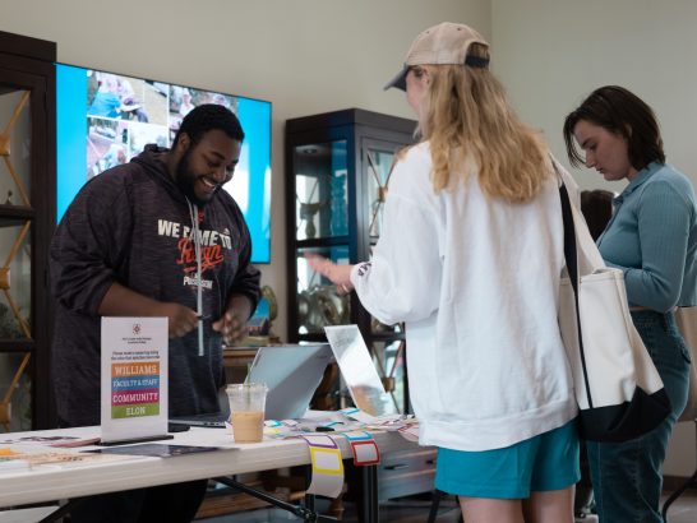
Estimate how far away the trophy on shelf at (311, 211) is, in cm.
535.9
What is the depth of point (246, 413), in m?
1.919
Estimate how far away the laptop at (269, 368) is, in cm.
226.6
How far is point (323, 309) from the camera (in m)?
5.293
